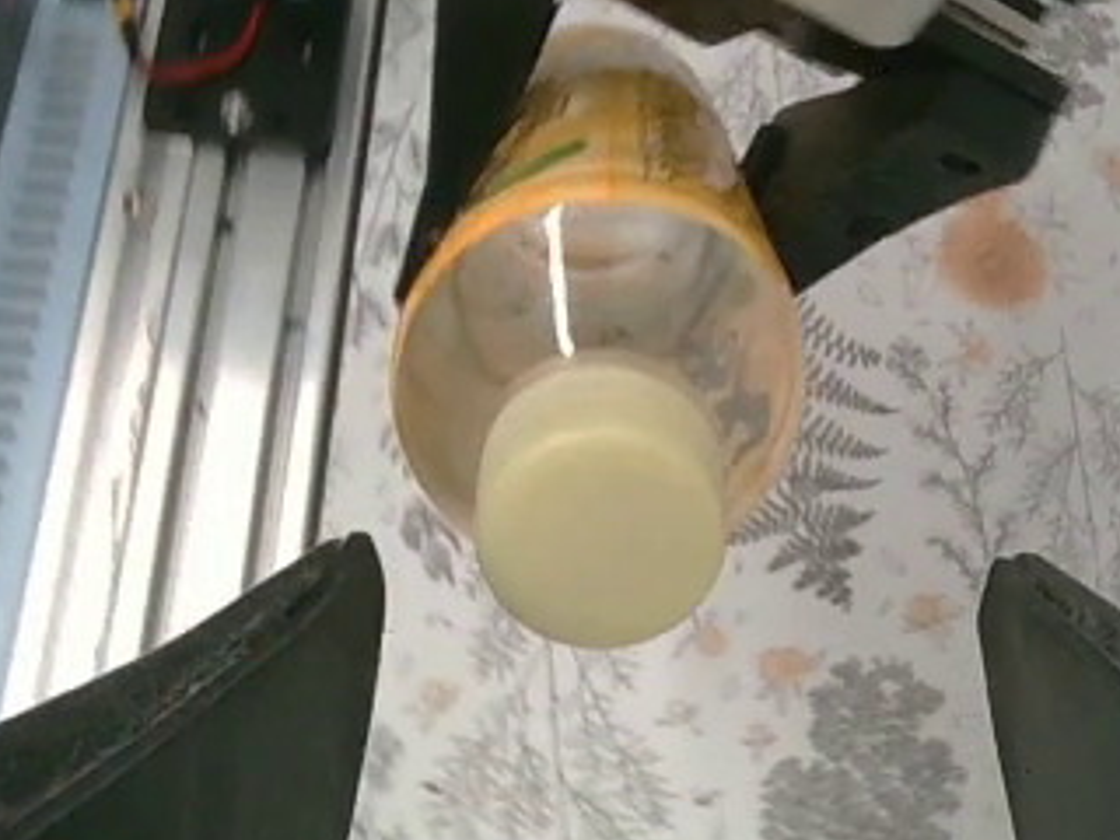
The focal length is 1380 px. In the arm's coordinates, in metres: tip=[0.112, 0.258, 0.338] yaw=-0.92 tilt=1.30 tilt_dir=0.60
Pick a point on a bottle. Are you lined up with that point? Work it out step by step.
Bottle: at (600, 372)
Going straight down, the gripper lands at: (665, 606)
Offset right in the image ≈ -0.009 m
Offset up in the image ≈ 0.026 m
Image right, in the arm's axes = (cos(yaw), sin(yaw)) = (cos(-0.92), sin(-0.92)) = (0.606, -0.796)
Image up, in the arm's axes = (-sin(yaw), cos(yaw)) = (0.796, 0.606)
Move = offset right × image right + offset up × image up = -0.009 × (0.606, -0.796) + 0.026 × (0.796, 0.606) = (0.015, 0.023) m
Goal = tip + move = (0.112, 0.258) + (0.015, 0.023) = (0.127, 0.281) m
Distance to move = √(0.015² + 0.023²) = 0.027 m
Lined up (within 0.02 m)? 0.027 ≥ 0.02, so no
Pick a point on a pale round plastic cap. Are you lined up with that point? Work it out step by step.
Pale round plastic cap: at (600, 516)
Going straight down, the gripper lands at: (665, 606)
Offset right in the image ≈ -0.008 m
Offset up in the image ≈ 0.009 m
Image right, in the arm's axes = (cos(yaw), sin(yaw)) = (cos(-0.92), sin(-0.92)) = (0.606, -0.796)
Image up, in the arm's axes = (-sin(yaw), cos(yaw)) = (0.796, 0.606)
Move = offset right × image right + offset up × image up = -0.008 × (0.606, -0.796) + 0.009 × (0.796, 0.606) = (0.002, 0.012) m
Goal = tip + move = (0.112, 0.258) + (0.002, 0.012) = (0.114, 0.270) m
Distance to move = √(0.002² + 0.012²) = 0.012 m
Lined up (within 0.02 m)? 0.012 < 0.02, so yes
